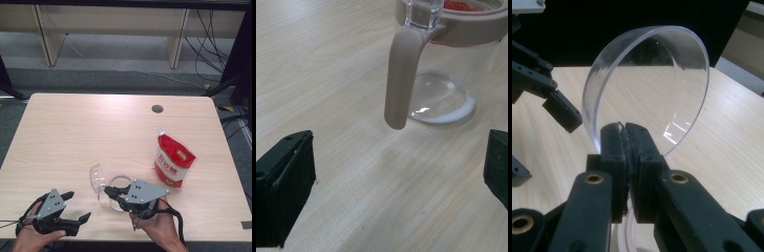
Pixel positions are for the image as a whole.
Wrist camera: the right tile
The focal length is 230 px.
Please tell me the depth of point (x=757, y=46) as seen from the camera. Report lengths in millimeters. The camera is 1614 millimeters from point (x=757, y=46).
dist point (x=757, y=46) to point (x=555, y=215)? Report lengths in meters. Straight line: 1.821 meters.
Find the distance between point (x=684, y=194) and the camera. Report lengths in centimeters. 6.6 centimeters or so.
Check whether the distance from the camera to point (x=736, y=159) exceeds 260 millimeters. yes
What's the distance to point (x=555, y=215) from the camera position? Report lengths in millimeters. It's about 61 millimeters away.
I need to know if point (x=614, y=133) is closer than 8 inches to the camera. yes
